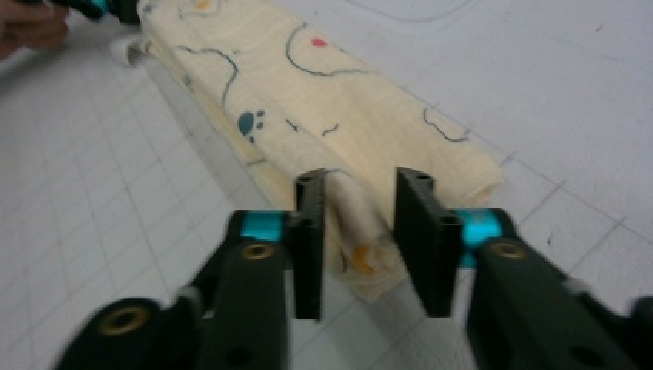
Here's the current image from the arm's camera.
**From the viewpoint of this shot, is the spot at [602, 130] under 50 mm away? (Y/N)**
N.

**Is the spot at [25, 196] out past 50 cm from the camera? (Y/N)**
N.

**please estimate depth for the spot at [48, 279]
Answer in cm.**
17.7 cm.

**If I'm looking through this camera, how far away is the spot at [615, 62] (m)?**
0.130 m.

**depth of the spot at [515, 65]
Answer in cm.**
14.4 cm.

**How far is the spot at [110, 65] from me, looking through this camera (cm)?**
27.2 cm.

